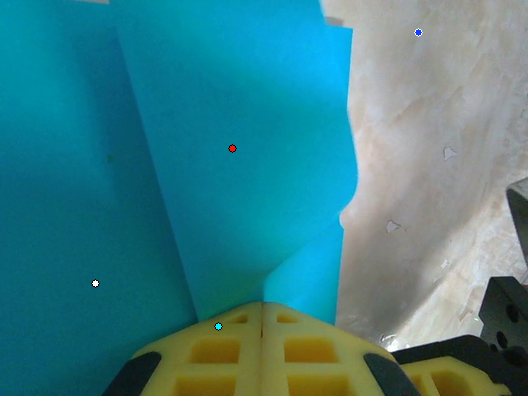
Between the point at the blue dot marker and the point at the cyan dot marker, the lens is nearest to the point at the cyan dot marker.
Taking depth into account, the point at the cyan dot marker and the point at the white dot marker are 1.2 inches apart.
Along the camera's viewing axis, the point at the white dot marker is 2.4 inches out.
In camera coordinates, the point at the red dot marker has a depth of 2.8 inches.
